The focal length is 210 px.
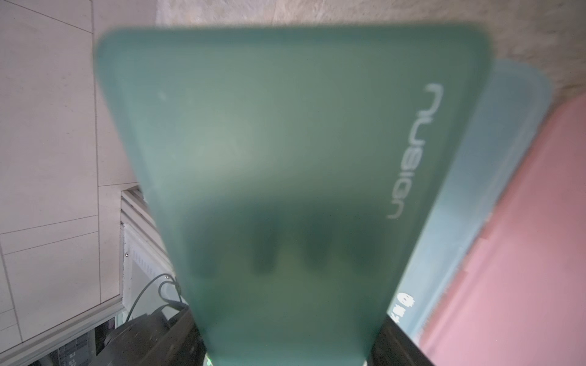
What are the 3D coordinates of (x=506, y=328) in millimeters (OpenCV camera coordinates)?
(166, 93, 153)

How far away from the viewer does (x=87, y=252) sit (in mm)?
439

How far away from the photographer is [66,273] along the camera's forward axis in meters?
0.423

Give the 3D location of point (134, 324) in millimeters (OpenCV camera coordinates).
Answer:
(-175, 143, 242)

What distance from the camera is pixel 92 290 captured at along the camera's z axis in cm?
48.4

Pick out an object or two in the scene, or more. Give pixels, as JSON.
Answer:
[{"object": "dark green case", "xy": [285, 143]}]

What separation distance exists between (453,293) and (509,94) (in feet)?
0.457

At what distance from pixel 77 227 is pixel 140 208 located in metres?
0.124

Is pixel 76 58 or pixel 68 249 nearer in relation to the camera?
pixel 76 58

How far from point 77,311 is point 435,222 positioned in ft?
2.339

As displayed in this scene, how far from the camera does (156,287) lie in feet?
1.361

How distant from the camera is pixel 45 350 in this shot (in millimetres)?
420

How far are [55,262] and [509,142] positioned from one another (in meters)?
0.667

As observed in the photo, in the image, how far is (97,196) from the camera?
15.97 inches

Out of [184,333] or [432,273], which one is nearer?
[184,333]

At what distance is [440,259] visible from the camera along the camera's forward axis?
0.548 feet

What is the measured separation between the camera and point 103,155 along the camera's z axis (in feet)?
1.265

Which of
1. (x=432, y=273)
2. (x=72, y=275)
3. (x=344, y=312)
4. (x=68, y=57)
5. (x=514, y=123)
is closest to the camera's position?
(x=344, y=312)
